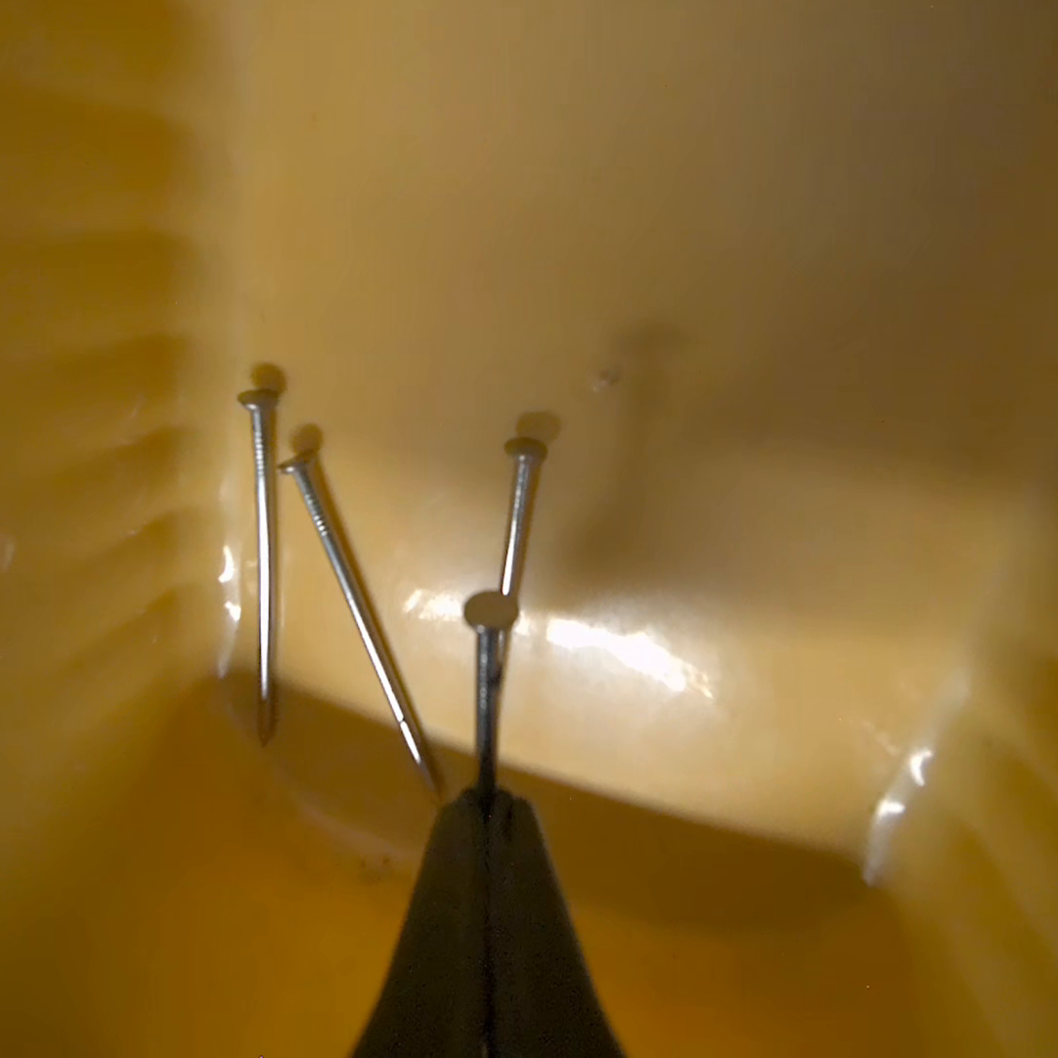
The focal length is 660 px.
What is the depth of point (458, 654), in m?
0.125
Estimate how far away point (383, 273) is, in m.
0.106
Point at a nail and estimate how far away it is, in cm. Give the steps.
Pixel: (298, 468)
Endpoints: (296, 456), (430, 756)
Span in the image = sqrt((430 - 296)^2 + (756 - 456)^2) = 329 px
Physical span ≈ 6.3 cm
Distance from the camera = focal length * physical span / span in the image = 660 * 6.3 / 329 = 12.6 cm
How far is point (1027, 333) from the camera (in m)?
0.088
